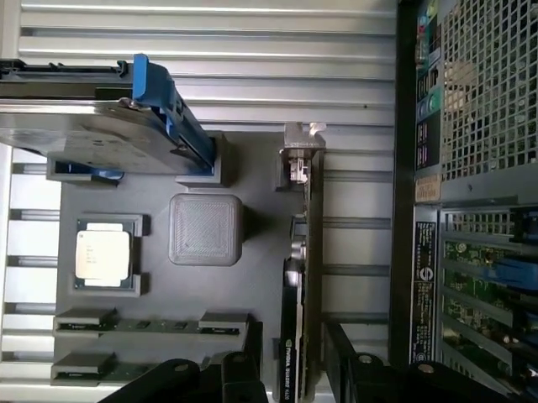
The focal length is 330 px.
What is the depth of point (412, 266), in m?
0.254
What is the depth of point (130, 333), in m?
0.239
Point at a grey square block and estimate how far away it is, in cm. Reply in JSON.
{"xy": [205, 230], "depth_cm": 12.9}
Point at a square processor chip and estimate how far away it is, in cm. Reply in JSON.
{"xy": [105, 254], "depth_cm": 25.3}
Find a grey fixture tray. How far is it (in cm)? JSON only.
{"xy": [261, 277], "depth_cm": 26.6}
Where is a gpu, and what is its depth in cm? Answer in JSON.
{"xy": [303, 269], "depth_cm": 19.6}
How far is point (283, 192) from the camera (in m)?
0.268
